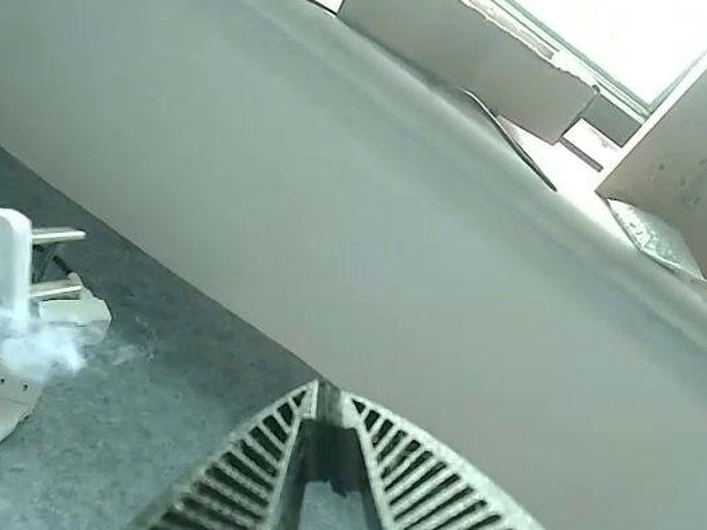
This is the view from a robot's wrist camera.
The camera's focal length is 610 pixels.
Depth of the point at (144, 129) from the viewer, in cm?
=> 50.7cm
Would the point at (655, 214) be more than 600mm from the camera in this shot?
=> No
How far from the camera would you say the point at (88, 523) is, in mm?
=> 352mm
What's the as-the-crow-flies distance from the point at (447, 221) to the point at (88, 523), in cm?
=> 31.4cm
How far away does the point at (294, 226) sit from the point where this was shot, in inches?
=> 20.2in
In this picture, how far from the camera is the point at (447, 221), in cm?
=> 47.4cm
